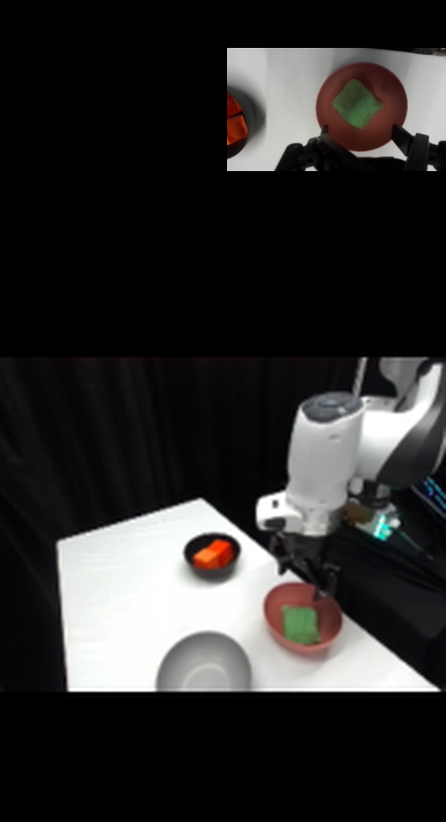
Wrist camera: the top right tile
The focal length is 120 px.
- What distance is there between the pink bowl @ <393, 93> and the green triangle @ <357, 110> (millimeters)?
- 82 mm.
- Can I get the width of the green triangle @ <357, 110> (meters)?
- 0.09 m.
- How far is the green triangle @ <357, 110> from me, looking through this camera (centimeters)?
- 24 cm.
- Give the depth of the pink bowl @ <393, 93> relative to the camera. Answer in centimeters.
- 24 cm.
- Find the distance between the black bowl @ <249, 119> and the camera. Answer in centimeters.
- 25 cm.
